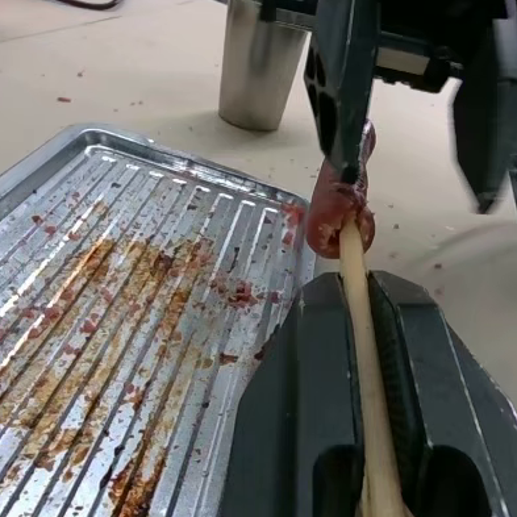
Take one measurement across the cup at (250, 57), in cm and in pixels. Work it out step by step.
Actual size ~ 5.4 cm
Edge pixels: (223, 55), (297, 63)
Size in pixels = sqrt((297 - 223)**2 + (63 - 55)**2) = 74 px
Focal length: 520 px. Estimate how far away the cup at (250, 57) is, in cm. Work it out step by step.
Depth = focal length * actual size / size in pixels = 520 * 5.4 / 74 = 37.9 cm
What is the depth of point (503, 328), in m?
0.25
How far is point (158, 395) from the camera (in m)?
0.17
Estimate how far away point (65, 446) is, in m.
0.14
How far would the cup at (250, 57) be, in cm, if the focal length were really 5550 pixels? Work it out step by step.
Depth = focal length * actual size / size in pixels = 5550 * 5.4 / 74 = 405.0 cm
